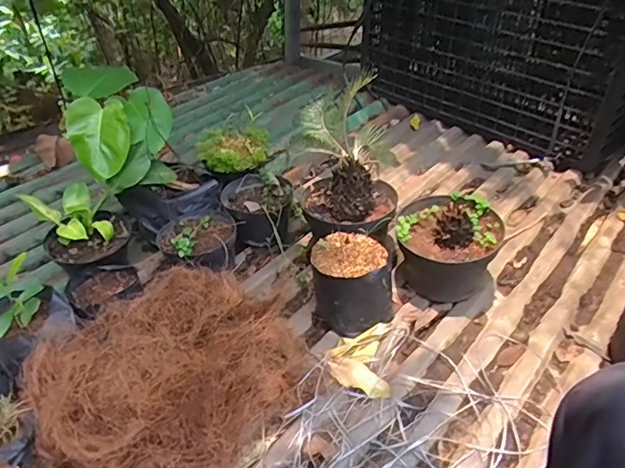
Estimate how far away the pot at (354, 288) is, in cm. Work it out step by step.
Edge pixels: (350, 232), (350, 337)
Physical span ~ 21.1 cm
Apparent span = 337 - 232 = 105 px
Focal length ~ 500 px
Depth = focal length * physical span / apparent span = 500 * 21.1 / 105 = 100.5 cm
